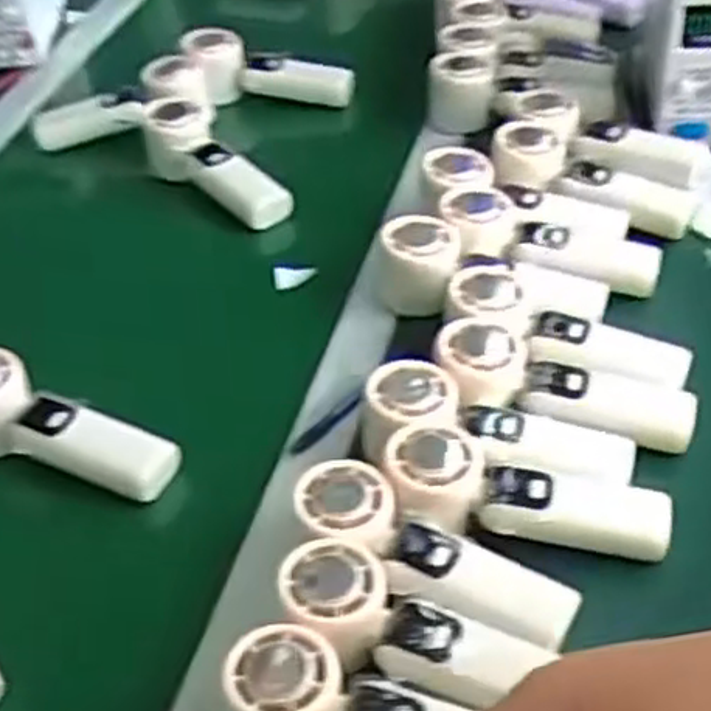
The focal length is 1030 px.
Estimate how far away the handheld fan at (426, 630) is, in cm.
53.6
